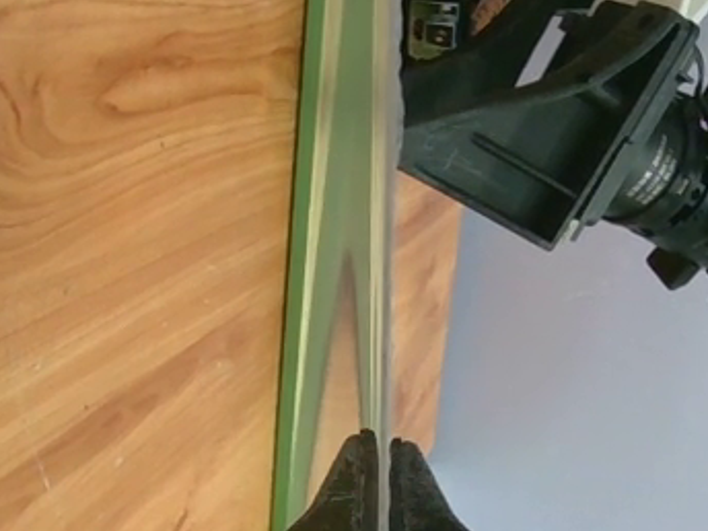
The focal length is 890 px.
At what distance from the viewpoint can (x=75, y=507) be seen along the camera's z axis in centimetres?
24.5

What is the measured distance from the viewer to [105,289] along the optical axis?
0.805ft

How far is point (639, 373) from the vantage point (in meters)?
0.773

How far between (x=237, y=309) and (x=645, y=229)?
201 mm

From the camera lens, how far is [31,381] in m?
0.218

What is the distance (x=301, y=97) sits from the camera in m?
0.361

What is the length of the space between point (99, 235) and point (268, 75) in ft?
0.375

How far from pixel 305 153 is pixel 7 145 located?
0.182 m

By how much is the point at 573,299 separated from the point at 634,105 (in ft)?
1.464

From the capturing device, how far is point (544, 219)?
35.7 cm

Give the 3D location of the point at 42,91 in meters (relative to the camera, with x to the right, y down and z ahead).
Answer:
(-0.070, -0.039, 0.207)

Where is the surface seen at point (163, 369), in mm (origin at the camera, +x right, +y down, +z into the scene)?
(-61, 34, 285)

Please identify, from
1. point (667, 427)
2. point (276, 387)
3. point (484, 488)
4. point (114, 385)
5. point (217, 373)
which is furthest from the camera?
point (484, 488)

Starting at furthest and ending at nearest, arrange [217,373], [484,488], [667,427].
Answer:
[484,488] > [667,427] > [217,373]

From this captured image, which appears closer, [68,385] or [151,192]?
[68,385]

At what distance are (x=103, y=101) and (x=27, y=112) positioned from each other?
30mm

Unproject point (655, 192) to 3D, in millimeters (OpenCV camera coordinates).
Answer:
(132, -32, 389)

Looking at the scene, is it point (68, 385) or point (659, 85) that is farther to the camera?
point (659, 85)

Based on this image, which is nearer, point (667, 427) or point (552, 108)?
point (552, 108)

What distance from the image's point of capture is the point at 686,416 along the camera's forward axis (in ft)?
2.528

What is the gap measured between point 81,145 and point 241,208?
0.341 feet

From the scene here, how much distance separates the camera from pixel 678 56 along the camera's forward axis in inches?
13.47

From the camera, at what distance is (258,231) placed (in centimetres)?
34.3
